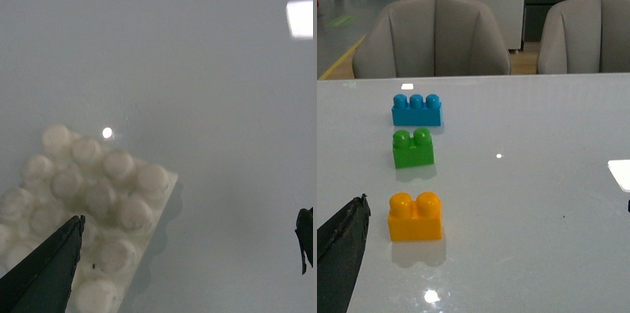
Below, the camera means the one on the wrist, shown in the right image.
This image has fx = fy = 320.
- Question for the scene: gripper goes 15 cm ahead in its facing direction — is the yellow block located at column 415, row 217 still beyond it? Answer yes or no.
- Yes.
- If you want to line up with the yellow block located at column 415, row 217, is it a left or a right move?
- Left.
